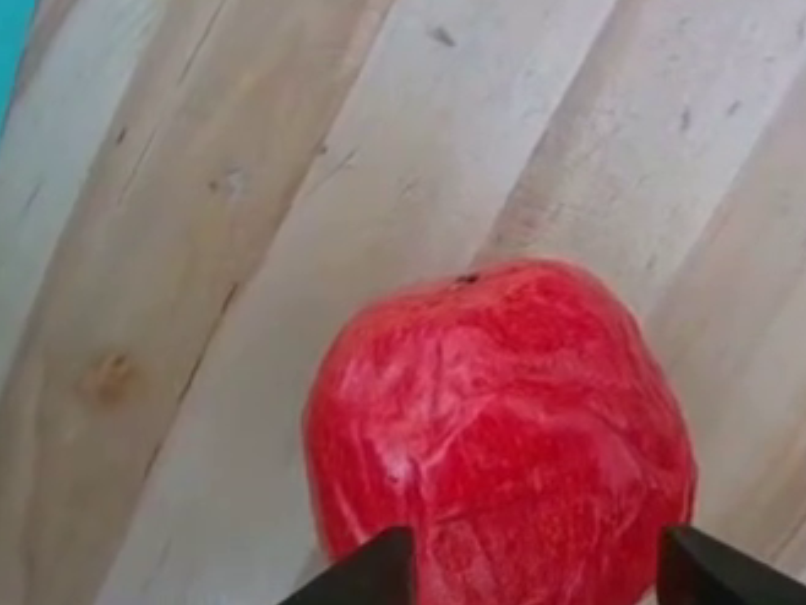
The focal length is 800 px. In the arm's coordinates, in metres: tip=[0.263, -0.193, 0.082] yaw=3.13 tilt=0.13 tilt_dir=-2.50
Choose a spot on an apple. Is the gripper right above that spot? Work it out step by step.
Apple: at (498, 459)
Where the gripper would land: (522, 499)
Offset right in the image: about -0.004 m
Offset up in the image: about 0.006 m
Image right, in the arm's axes = (cos(yaw), sin(yaw)) = (cos(3.13), sin(3.13)) = (-1.000, 0.012)
Image up, in the arm's axes = (-sin(yaw), cos(yaw)) = (-0.012, -1.000)
Move = offset right * image right + offset up * image up = -0.004 * (-1.000, 0.012) + 0.006 * (-0.012, -1.000) = (0.004, -0.006) m
New position = tip + move = (0.263, -0.193) + (0.004, -0.006) = (0.267, -0.199) m
Length of the move = sqrt(0.004^2 + (-0.006)^2) = 0.007 m
Lined up (within 0.02 m)? 0.007 < 0.02, so yes
